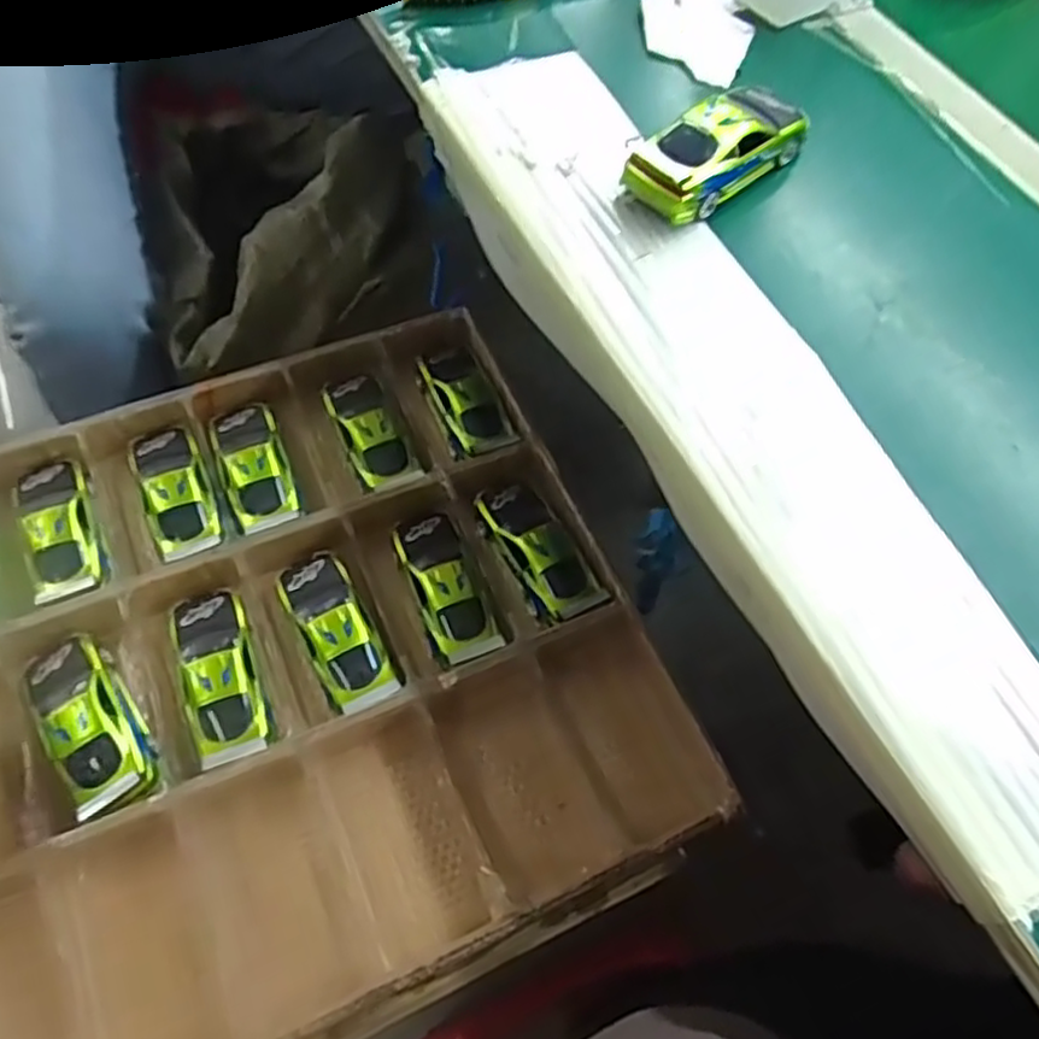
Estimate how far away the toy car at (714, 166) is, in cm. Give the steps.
Edges: (642, 204), (792, 105)
Physical size ≈ 10.7 cm
Size in the image = √((792 - 642)² + (204 - 105)²) = 180 px
Focal length ≈ 800 px
Distance from the camera = focal length · physical size / size in the image = 800 · 10.7 / 180 = 47.6 cm
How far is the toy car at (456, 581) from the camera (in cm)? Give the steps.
Edges: (414, 520), (476, 659)
Physical size ≈ 11.2 cm
Size in the image = √((476 - 414)² + (659 - 520)²) = 152 px
Distance from the camera = focal length · physical size / size in the image = 800 · 11.2 / 152 = 58.9 cm
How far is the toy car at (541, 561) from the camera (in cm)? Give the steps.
Edges: (503, 488), (580, 615)
Physical size ≈ 11.2 cm
Size in the image = √((580 - 503)² + (615 - 488)²) = 149 px
Distance from the camera = focal length · physical size / size in the image = 800 · 11.2 / 149 = 60.1 cm
